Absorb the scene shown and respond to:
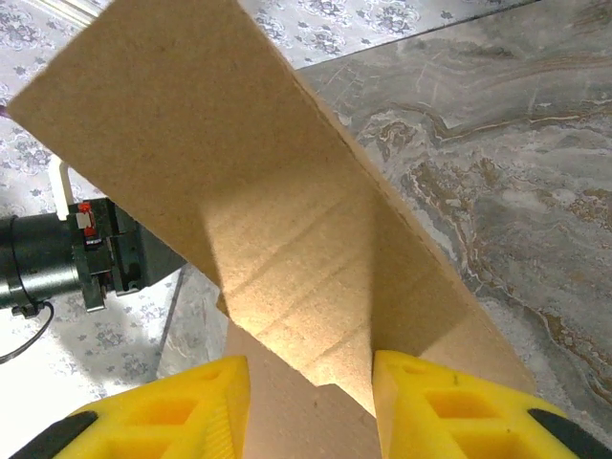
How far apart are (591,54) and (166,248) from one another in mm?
377

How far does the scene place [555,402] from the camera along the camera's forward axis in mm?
275

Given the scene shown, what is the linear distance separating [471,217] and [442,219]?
0.030 meters

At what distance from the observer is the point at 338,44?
0.522m

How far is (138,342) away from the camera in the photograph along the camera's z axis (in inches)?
29.09

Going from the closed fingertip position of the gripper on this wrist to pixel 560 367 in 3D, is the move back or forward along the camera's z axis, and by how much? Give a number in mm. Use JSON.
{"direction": "forward", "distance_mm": 184}

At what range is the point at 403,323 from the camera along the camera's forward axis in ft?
0.301

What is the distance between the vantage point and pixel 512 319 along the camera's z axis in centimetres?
30.9

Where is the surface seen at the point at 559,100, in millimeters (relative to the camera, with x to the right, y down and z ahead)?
(219, -112, 321)

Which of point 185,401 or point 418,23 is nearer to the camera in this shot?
point 185,401

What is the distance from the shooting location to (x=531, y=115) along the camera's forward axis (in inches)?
13.20

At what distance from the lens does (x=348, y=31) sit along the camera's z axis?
487 mm

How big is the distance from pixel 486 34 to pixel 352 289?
410mm

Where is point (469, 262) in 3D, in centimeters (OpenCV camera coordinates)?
(15.0, 3.0, 34.6)

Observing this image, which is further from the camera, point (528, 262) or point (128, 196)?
point (528, 262)

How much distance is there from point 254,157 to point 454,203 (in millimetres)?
335

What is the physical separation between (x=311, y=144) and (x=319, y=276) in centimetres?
3.0

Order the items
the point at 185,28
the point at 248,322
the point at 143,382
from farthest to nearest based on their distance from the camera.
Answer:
the point at 143,382
the point at 248,322
the point at 185,28

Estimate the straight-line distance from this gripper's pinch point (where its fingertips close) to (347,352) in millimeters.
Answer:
10

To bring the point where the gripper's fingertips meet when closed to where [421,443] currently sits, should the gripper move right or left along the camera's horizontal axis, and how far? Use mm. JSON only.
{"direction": "right", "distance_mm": 17}

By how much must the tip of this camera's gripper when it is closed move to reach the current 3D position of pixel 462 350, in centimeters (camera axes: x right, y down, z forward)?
(4.0, -0.4, 0.4)

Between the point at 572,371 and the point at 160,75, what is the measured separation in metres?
0.330

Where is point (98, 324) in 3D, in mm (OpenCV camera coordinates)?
(-386, 175, 684)

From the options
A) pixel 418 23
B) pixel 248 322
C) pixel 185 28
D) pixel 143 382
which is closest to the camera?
pixel 185 28

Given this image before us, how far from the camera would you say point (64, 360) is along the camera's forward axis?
25.74 inches

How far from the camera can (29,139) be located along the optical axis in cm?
58.4

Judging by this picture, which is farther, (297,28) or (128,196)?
(297,28)
